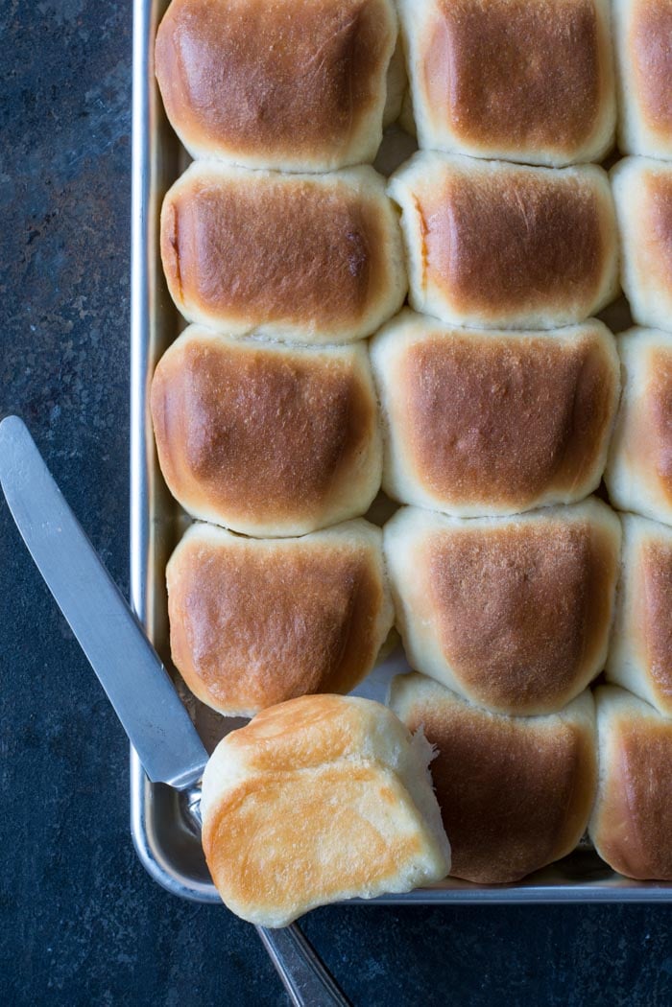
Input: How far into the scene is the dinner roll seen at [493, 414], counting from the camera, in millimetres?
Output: 482 millimetres
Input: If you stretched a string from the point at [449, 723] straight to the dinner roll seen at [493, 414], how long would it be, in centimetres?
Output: 10.2 centimetres
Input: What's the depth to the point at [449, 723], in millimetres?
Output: 499 millimetres
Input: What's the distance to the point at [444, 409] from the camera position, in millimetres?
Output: 483 millimetres
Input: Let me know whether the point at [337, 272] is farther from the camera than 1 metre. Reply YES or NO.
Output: NO
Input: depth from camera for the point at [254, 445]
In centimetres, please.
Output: 48.1 centimetres
